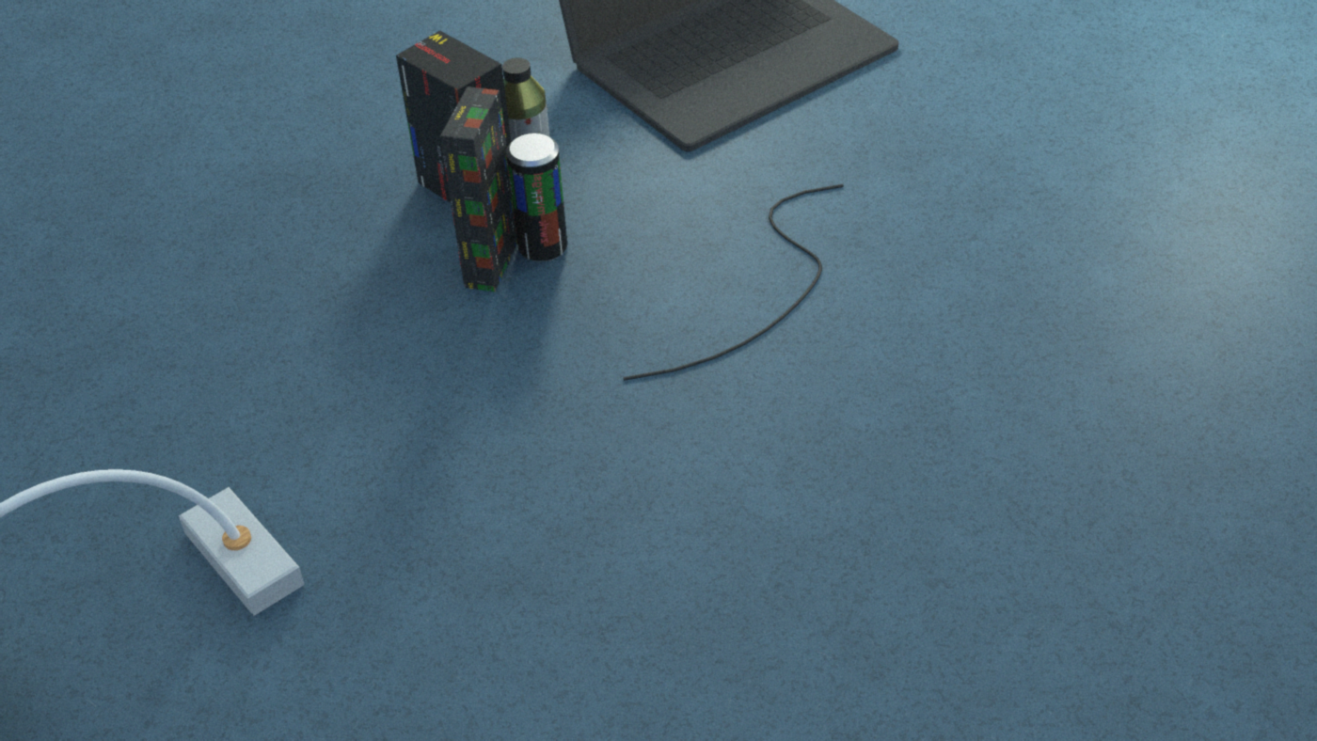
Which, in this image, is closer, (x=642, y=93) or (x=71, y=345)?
(x=71, y=345)

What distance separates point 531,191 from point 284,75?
500 millimetres

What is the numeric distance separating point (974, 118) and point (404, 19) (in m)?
0.727

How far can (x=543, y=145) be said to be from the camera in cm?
163.3

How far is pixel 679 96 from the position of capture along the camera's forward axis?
1.893 m

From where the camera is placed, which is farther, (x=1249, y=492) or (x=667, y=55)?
(x=667, y=55)

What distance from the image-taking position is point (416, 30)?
2.033 metres

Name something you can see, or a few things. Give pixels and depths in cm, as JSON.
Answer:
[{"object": "box", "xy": [480, 187], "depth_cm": 158.1}, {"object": "can", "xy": [537, 197], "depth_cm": 164.3}]

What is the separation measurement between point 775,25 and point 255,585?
989mm

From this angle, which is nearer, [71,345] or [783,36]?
[71,345]

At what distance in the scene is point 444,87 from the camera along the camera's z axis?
1.659 m

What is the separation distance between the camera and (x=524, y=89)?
1.752m

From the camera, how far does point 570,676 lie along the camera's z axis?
4.389 ft

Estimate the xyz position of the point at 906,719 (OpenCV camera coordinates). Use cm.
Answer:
(19.9, 28.0, 129.7)

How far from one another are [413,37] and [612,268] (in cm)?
51.7

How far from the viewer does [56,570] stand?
1.436 metres

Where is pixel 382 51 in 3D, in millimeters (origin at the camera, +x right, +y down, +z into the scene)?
(-342, -395, 2003)

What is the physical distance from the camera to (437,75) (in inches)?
65.43
